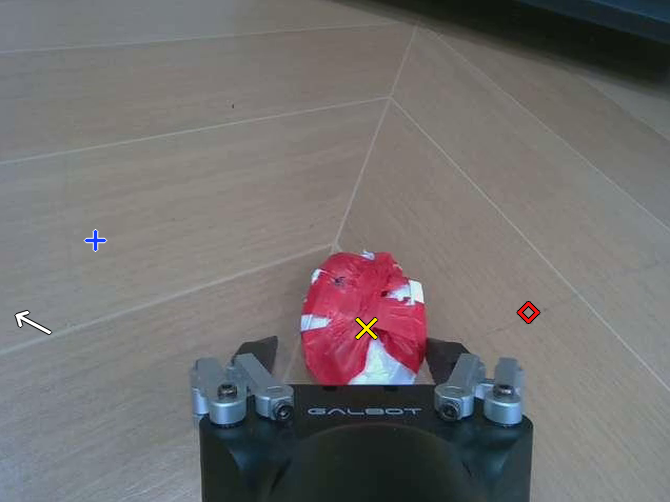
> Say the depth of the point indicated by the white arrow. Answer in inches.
approx. 8.3 inches
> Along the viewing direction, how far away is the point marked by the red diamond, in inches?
approx. 10.8 inches
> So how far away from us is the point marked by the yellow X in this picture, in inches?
approx. 7.3 inches
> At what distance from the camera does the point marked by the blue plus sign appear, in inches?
approx. 9.7 inches
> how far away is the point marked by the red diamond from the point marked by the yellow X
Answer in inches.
approx. 5.7 inches
